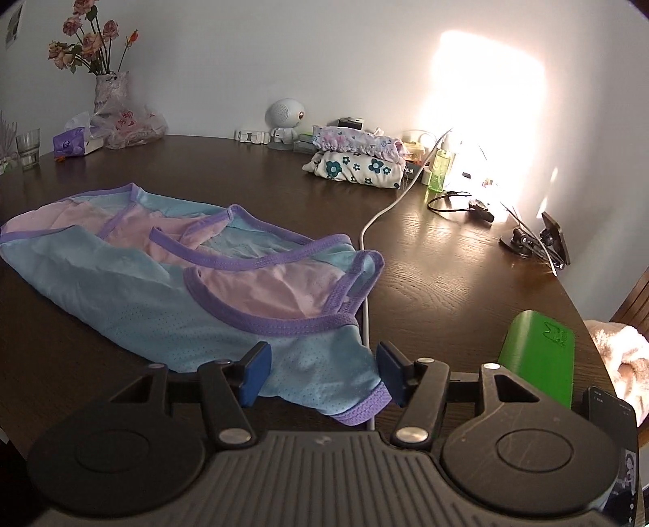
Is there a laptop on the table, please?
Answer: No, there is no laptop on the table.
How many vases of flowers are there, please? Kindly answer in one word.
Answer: One
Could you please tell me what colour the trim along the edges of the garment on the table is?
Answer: Purple
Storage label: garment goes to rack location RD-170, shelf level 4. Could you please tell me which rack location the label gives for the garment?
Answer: The label gives rack location RD-170 for the garment.
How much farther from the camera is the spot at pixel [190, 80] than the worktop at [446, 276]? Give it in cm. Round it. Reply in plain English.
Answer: From the viewpoint, the spot at pixel [190, 80] is farther than the worktop at [446, 276] by approximately 41 centimetres.
